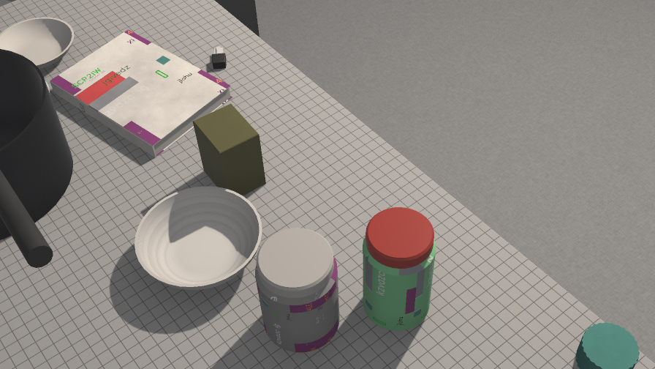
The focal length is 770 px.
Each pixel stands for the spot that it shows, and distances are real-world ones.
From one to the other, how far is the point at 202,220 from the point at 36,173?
18.3 cm

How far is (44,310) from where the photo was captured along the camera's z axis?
77.8cm

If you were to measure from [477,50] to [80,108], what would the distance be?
1.546 m

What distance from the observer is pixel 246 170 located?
2.779ft

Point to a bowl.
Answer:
(39,39)

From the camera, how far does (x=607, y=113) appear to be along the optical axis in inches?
82.51

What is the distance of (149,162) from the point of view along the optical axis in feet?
2.988

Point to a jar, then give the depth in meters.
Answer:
(298, 289), 0.658 meters

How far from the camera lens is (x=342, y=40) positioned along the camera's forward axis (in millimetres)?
2346

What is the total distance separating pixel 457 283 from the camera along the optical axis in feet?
2.567

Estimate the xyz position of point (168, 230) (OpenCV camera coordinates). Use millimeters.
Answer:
(-170, 50, 828)

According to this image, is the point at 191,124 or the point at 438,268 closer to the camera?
the point at 438,268

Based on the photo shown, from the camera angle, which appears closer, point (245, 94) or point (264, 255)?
point (264, 255)

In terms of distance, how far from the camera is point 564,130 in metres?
2.057

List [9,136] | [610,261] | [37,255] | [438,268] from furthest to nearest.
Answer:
[610,261] → [9,136] → [438,268] → [37,255]

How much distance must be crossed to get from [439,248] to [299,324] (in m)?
0.195

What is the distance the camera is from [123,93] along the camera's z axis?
0.965m

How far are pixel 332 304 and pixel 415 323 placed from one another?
0.307 ft

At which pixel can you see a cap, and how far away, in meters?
(607, 348), 0.697 meters

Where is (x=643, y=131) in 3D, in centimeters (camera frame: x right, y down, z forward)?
(83.6, -14.0, 204.5)
